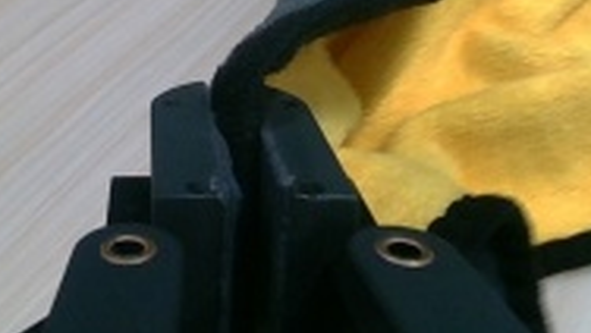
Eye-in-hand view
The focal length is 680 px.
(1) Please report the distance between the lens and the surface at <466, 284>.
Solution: ~71 millimeters
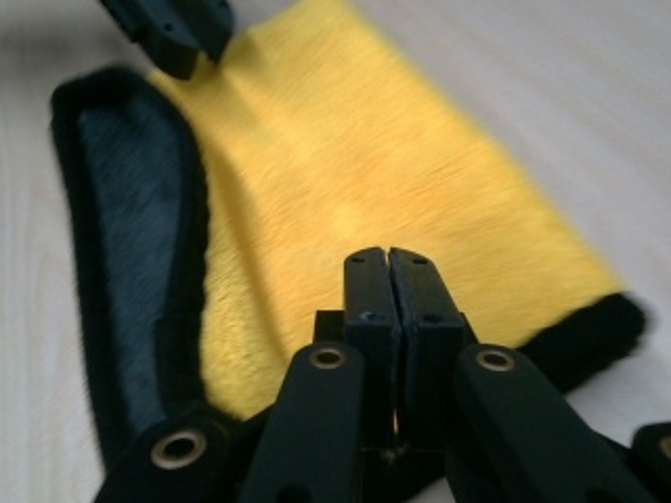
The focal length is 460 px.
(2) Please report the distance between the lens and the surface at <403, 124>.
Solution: ~188 millimeters
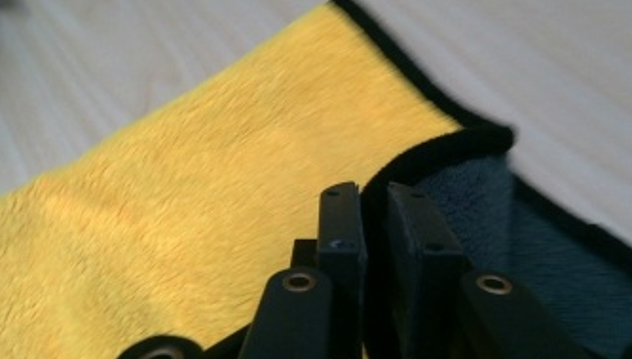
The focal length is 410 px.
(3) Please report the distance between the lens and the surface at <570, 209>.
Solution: ~145 millimeters
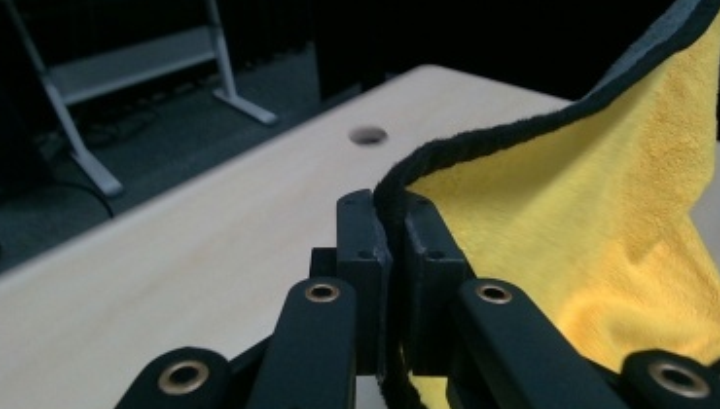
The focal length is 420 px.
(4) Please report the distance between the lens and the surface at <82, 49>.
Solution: ~1839 millimeters
